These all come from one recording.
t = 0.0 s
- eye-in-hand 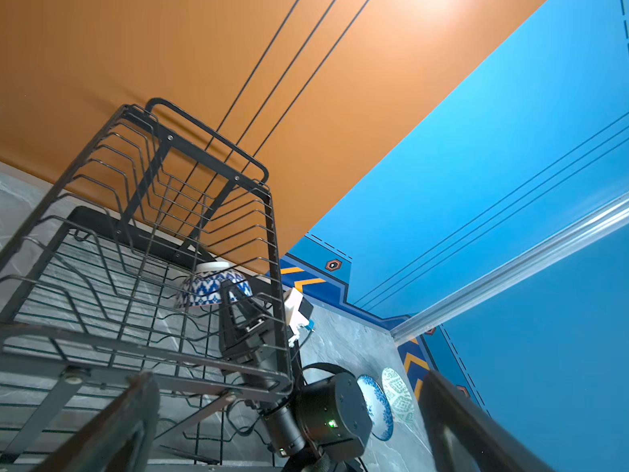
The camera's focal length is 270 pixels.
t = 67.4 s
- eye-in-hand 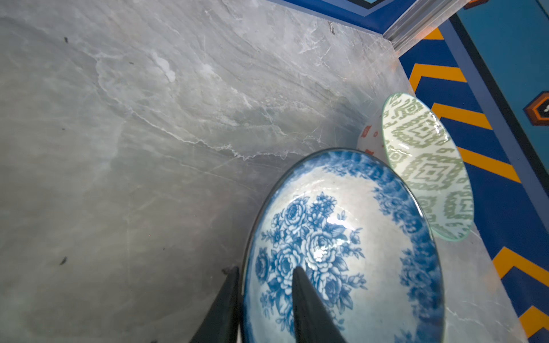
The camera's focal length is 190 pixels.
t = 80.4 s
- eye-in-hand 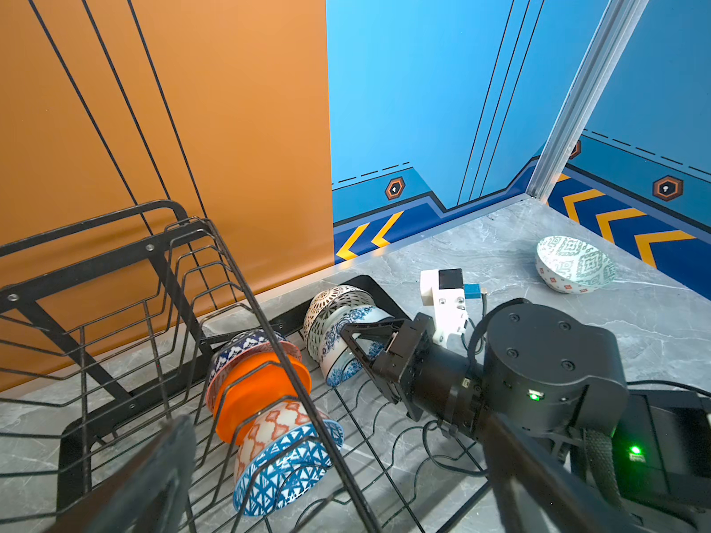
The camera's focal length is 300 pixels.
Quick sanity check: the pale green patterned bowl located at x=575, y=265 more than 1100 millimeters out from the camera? No
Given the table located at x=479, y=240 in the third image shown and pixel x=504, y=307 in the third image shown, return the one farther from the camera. The table located at x=479, y=240 in the third image shown
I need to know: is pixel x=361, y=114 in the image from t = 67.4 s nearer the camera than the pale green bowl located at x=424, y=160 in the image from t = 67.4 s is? No
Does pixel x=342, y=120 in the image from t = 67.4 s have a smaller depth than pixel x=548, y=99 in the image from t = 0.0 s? Yes
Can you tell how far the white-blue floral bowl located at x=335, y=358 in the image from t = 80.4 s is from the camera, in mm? 345 millimeters
